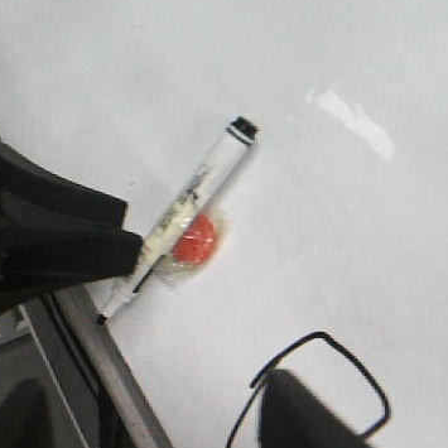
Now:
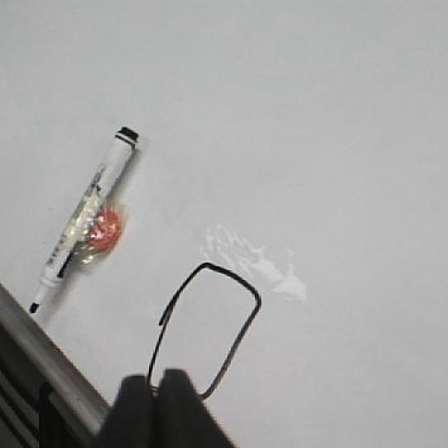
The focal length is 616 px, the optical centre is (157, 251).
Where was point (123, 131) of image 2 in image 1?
[238, 124]
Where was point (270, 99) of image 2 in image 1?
out of view
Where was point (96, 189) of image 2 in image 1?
[192, 197]
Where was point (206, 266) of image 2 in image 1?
[321, 337]
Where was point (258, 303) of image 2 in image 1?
[385, 412]
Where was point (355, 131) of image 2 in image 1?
out of view
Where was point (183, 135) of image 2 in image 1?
[319, 141]
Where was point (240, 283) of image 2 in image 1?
[363, 375]
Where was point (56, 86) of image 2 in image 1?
[155, 14]
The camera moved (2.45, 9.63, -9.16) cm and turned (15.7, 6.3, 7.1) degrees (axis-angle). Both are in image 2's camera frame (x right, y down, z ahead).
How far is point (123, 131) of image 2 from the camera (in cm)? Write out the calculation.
Match in image 1: (238, 124)
Lens distortion: small
Corrected for the turn = (238, 124) rotated by (-15.7, -6.3, -7.1) degrees = (163, 290)
Parallax in y = 290 - 131 = 159 px
Pixels from centre = 290 - 251 = 39 px
Depth = (focal length * move down - pixels from centre * move ahead) / parallax = (616 * 9.63 - 39 * (-9.16)) / 159 = (5932.08 - (-357.24)) / 159 = 6289.32 / 159 = 39.6 cm
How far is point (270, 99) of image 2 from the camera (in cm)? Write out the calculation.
Match in image 1: out of view, so can't triangulate
Depth ≈ 35.7 cm
